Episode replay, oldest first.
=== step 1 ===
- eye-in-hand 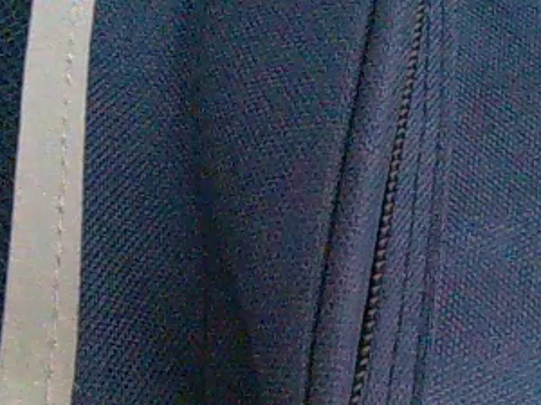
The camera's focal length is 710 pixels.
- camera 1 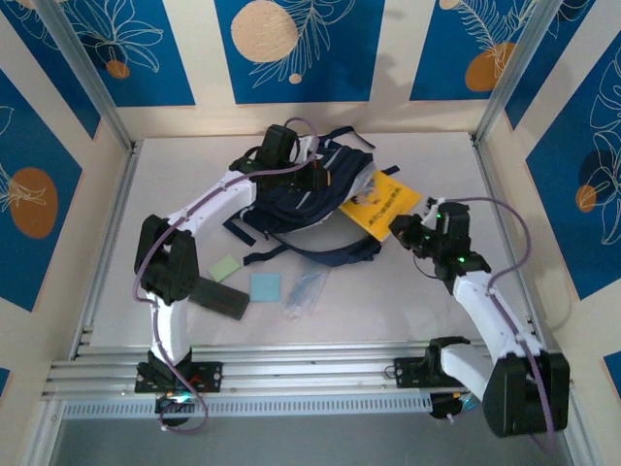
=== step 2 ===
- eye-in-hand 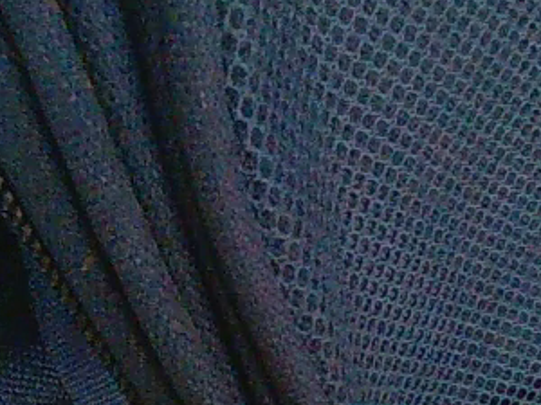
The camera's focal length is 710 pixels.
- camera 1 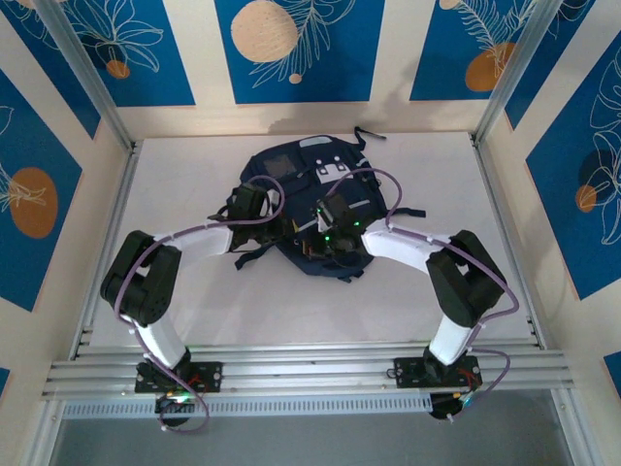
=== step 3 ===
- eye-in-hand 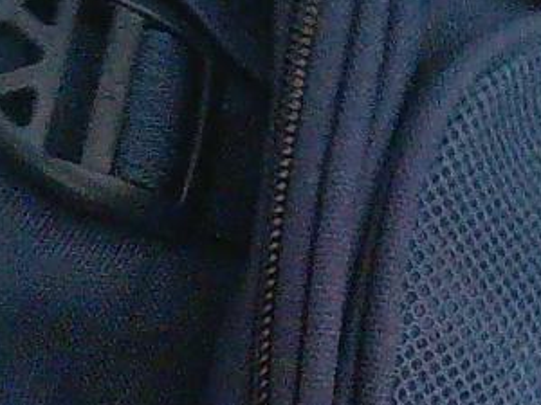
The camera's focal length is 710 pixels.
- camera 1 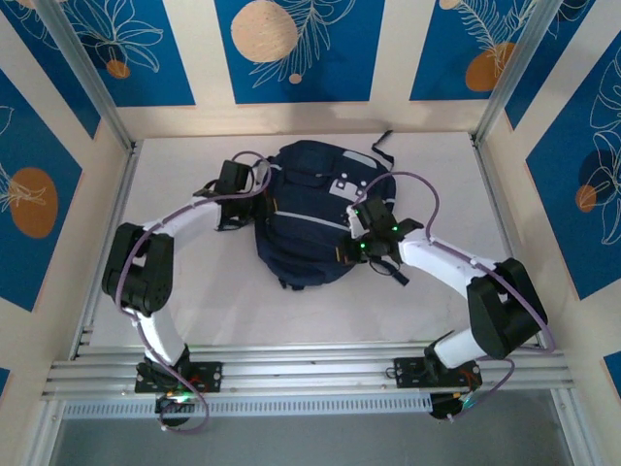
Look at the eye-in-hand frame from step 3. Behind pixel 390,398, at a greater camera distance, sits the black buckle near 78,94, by 0.032 m.
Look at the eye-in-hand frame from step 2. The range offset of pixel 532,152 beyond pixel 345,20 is 0.025 m.
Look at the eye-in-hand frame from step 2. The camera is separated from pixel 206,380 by 0.074 m.
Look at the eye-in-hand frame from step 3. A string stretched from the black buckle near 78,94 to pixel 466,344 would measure 0.075 m.
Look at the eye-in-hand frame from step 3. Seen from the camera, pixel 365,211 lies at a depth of 0.096 m.
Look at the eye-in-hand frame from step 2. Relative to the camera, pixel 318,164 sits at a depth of 0.086 m.
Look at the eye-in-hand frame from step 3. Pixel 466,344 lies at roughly 0.101 m from the camera.
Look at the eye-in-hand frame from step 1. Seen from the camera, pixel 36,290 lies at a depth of 0.103 m.
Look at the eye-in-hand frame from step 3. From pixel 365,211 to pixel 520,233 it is 0.031 m.
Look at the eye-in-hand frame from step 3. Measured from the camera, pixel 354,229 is 0.093 m away.
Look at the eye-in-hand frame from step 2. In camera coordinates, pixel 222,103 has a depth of 0.074 m.
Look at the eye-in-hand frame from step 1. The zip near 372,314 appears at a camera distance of 0.087 m.
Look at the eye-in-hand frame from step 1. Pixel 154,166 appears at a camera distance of 0.110 m.
